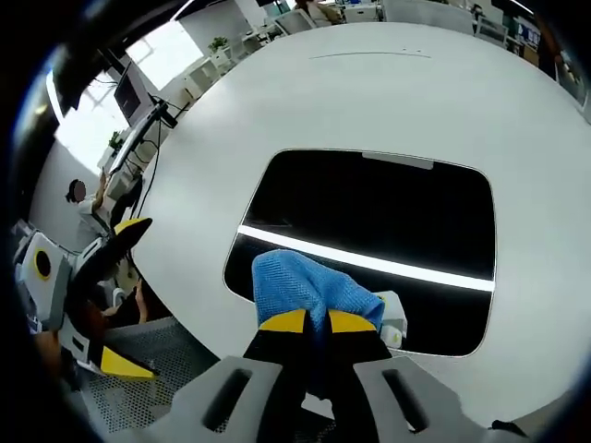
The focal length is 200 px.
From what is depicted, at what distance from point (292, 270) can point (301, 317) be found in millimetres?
30

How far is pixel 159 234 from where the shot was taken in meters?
0.26

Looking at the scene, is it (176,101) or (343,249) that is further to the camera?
(176,101)

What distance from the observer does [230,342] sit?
147mm

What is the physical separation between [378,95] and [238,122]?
0.24 metres

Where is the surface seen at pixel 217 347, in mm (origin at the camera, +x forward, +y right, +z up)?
(148, -86, -122)

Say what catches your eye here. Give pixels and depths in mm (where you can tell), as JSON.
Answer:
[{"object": "mirror", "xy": [388, 217]}, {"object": "table", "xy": [388, 101], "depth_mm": 205}]

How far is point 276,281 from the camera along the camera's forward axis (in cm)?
11.6

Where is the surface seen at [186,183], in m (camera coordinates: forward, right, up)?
(0.282, -0.201, 0.069)

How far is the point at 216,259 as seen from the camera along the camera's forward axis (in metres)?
0.19

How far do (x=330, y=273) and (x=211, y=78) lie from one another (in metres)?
4.76

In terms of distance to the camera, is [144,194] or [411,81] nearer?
[411,81]

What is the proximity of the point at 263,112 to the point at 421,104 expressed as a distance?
250 mm

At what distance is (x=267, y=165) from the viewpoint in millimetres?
216

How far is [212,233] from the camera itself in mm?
208

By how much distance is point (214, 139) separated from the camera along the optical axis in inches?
12.21

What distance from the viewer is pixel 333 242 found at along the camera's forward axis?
0.15 m

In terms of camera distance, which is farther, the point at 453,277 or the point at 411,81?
the point at 411,81
